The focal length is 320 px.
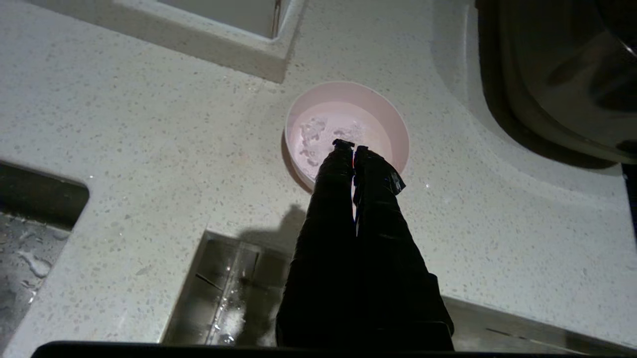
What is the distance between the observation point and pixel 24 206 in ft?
0.880

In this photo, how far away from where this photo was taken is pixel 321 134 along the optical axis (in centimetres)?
33.6

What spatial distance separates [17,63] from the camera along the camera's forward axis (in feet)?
0.938

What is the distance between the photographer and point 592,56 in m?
0.286

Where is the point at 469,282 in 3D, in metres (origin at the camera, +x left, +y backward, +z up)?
(-0.149, -0.327, -0.100)

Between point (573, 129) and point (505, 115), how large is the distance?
8.8 cm

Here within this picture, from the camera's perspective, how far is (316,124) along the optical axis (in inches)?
13.35

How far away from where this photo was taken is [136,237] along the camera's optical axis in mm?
269

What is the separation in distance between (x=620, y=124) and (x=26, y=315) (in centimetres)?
54.3

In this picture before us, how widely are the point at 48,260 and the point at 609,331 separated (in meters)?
0.546

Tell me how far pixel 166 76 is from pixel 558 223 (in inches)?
18.26

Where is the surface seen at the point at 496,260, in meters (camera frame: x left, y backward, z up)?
(-0.187, -0.345, -0.082)

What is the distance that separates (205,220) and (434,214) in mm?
230

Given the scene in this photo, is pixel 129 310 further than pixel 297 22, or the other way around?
pixel 297 22

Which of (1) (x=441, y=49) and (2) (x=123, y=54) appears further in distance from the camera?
(1) (x=441, y=49)

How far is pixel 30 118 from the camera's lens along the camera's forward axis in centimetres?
27.5

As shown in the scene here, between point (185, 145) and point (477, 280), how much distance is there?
1.039 feet

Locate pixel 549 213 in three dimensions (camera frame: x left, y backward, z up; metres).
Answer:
(-0.273, -0.387, -0.036)

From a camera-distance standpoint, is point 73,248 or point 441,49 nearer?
point 73,248

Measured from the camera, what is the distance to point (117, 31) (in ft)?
0.999

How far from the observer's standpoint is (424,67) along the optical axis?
0.416m
